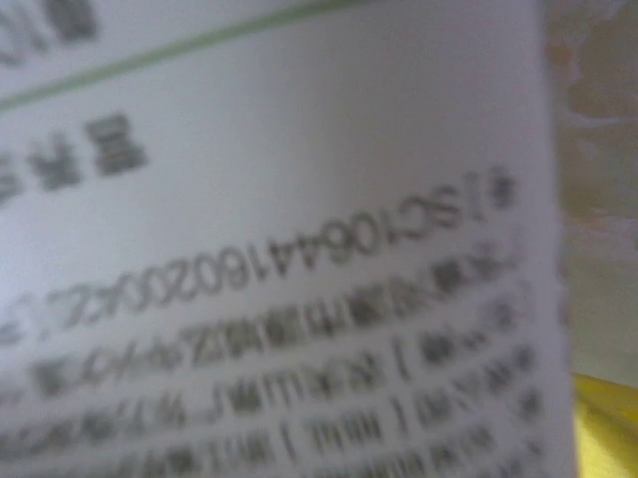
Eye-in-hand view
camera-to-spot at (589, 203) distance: 0.090 m
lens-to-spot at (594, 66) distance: 0.081 m
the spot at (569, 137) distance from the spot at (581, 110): 0.006 m
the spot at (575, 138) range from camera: 0.086 m
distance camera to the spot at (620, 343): 0.101 m
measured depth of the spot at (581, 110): 0.084 m
